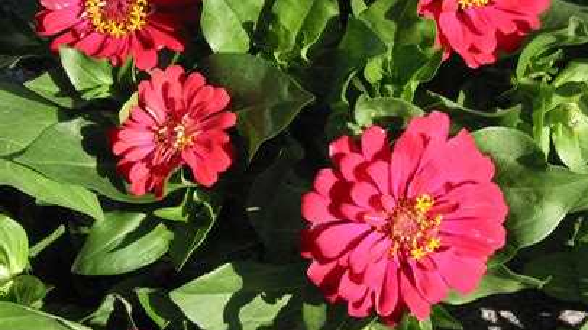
> What does the red zinnia flower @ column 403, row 219 measure across?
67 millimeters
> What does the flower center disc @ column 413, row 227 measure across?
18 millimeters
> distance camera the red zinnia flower @ column 403, row 219
435 millimeters
